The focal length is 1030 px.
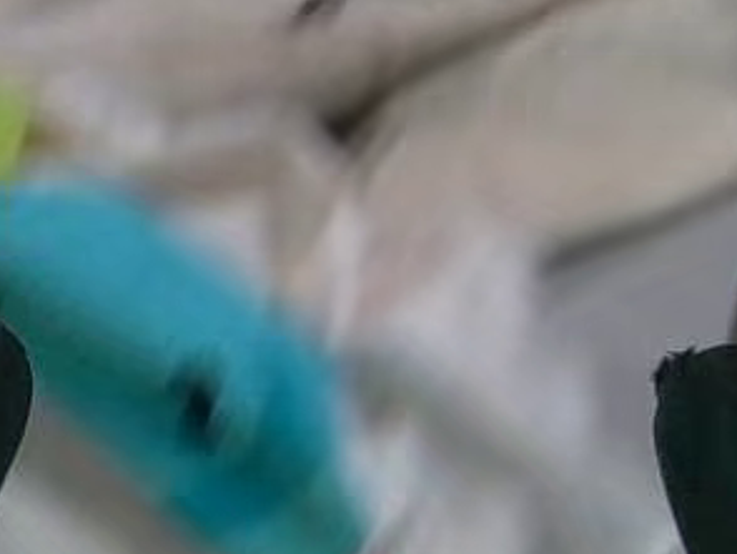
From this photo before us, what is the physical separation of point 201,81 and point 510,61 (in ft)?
0.360

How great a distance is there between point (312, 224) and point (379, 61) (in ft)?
0.416

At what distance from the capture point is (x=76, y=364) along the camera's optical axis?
0.160 meters

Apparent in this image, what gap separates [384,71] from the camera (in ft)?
1.097

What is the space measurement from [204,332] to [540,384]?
0.062 m

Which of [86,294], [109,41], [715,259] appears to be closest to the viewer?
[86,294]

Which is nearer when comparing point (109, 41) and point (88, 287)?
point (88, 287)

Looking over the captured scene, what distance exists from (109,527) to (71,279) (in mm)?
47

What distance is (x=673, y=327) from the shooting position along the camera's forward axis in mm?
290

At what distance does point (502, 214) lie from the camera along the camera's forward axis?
309 mm

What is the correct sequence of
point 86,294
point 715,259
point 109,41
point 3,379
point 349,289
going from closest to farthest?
point 3,379
point 86,294
point 349,289
point 715,259
point 109,41

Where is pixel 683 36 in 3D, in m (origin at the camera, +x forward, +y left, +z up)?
(0.371, -0.109, 0.084)

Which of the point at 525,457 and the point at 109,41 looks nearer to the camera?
the point at 525,457

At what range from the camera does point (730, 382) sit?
0.298 feet

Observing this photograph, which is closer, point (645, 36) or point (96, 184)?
point (96, 184)

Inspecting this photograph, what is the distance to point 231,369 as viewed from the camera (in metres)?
0.156

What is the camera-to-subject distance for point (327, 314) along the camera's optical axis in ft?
0.641

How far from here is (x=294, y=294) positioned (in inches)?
7.88

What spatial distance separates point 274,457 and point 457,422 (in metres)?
0.035

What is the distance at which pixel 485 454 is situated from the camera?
0.174 m

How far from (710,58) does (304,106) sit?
0.146m

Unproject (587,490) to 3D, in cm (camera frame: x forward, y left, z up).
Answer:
(17.4, -3.6, -3.6)

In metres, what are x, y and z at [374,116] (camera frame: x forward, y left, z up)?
(0.344, -0.001, 0.053)
